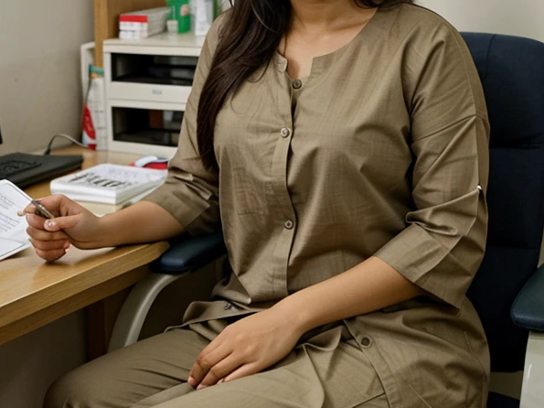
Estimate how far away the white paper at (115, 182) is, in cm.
202.5
